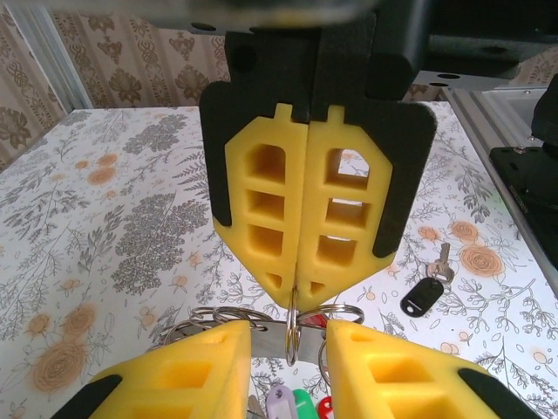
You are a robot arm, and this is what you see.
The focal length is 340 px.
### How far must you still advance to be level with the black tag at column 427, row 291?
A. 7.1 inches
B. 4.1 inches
A. 7.1 inches

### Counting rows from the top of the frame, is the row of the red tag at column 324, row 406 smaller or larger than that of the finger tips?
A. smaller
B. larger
B. larger

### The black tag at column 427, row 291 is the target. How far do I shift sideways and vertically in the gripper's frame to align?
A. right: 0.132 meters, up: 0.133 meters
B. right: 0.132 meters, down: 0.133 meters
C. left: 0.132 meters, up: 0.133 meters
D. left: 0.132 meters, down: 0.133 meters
B. right: 0.132 meters, down: 0.133 meters

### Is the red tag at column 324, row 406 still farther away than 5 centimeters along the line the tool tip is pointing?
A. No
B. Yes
B. Yes

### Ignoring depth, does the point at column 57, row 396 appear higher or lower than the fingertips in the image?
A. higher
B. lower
B. lower

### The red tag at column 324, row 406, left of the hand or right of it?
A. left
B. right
B. right

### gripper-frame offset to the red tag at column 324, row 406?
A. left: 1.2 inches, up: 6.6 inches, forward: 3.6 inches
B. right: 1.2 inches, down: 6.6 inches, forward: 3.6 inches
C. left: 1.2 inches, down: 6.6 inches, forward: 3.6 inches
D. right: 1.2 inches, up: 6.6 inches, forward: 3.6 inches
B. right: 1.2 inches, down: 6.6 inches, forward: 3.6 inches

